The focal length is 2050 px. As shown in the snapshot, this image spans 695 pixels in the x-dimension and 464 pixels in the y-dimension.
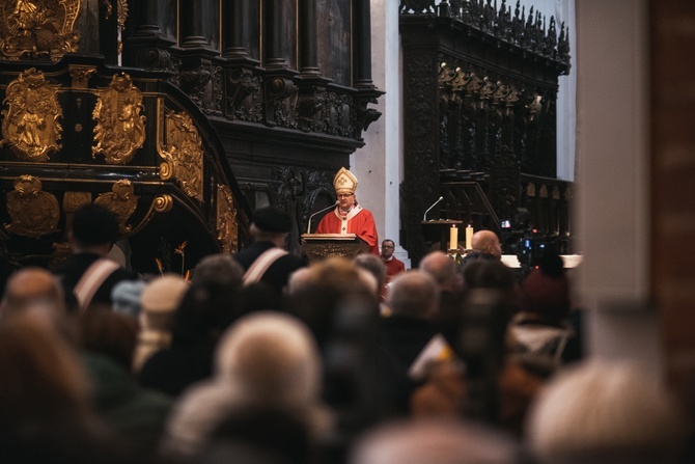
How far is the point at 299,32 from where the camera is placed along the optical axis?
31047 mm

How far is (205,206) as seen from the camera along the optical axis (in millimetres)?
21722

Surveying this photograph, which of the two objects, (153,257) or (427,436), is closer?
(427,436)

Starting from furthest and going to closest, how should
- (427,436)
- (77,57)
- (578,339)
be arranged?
(77,57) > (578,339) > (427,436)

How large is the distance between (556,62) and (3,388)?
156ft

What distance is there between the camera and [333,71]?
32636 mm

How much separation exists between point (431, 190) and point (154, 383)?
30263 mm

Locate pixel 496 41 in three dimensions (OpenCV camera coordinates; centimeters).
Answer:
(324, -415, 4450)

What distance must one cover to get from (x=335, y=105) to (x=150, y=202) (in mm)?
13075

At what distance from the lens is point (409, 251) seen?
3789 centimetres

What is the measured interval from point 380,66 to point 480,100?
9.85m

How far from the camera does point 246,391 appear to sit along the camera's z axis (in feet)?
16.6

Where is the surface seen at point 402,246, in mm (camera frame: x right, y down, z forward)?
(1035, 271, 38146)

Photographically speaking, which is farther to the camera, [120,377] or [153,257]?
[153,257]

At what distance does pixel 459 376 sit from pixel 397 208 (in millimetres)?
29751

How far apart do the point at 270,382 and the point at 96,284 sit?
6762 mm

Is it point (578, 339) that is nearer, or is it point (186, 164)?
point (578, 339)

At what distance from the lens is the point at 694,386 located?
601 centimetres

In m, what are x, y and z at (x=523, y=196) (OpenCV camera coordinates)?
(3.91, -0.78, 45.48)

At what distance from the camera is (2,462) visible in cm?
505

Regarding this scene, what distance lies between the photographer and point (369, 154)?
35.6 metres

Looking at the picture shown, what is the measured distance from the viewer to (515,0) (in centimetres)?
5150

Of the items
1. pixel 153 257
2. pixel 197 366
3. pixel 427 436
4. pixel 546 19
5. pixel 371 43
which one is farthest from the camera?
pixel 546 19
